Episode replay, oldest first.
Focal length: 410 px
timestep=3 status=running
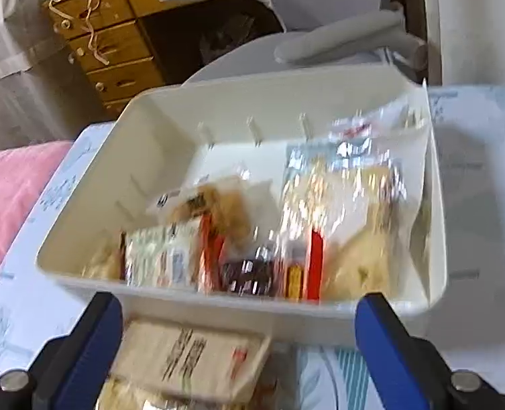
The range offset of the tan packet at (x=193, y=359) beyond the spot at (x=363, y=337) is 168 mm.
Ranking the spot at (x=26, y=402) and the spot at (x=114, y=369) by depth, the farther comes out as the spot at (x=114, y=369).
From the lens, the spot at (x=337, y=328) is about 246 mm away.
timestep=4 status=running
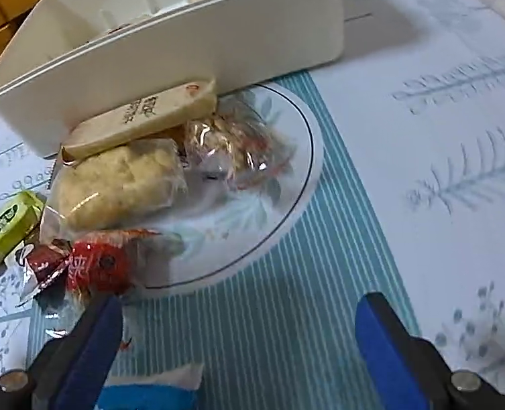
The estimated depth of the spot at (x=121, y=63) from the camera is 278 mm.
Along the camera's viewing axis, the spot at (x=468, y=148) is 229 mm out.
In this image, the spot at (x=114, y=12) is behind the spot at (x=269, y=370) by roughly 276 mm.
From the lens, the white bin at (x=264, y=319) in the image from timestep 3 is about 256 mm away.
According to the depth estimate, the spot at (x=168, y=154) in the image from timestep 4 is 254 mm from the camera.
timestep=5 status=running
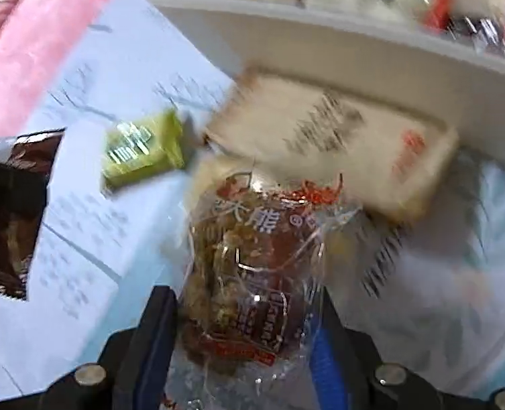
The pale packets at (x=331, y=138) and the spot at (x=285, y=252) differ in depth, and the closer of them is the spot at (x=285, y=252).
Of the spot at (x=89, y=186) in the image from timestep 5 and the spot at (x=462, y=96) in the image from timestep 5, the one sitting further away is the spot at (x=89, y=186) in the image from timestep 5.
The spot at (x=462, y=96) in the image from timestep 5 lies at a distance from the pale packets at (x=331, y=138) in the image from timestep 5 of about 64 mm.
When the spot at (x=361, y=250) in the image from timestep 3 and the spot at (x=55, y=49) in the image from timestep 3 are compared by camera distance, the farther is the spot at (x=55, y=49) in the image from timestep 3.
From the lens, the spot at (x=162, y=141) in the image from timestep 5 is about 256 mm away.
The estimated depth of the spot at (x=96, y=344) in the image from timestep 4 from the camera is 96 mm.
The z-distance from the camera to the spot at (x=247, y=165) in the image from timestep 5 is 204 mm.
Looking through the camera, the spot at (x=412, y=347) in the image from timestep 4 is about 88 mm away.
